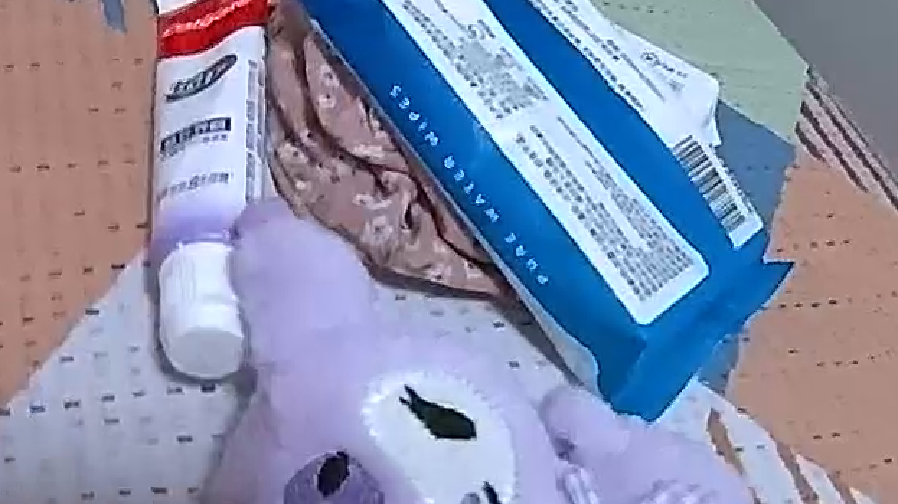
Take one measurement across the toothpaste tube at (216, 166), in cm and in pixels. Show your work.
Real size ≈ 2.5 cm
Endpoints: (152, 164), (268, 168)
Apparent size = √((268 - 152)² + (168 - 164)²) = 116 px
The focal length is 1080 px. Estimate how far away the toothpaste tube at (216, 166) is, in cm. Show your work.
Distance from the camera = focal length · real size / apparent size = 1080 · 2.5 / 116 = 23.3 cm
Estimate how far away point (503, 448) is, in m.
0.161
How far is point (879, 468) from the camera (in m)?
0.239
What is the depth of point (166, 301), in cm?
19.4
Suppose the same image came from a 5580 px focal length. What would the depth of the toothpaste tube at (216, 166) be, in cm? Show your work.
Distance from the camera = focal length · real size / apparent size = 5580 · 2.5 / 116 = 120.3 cm
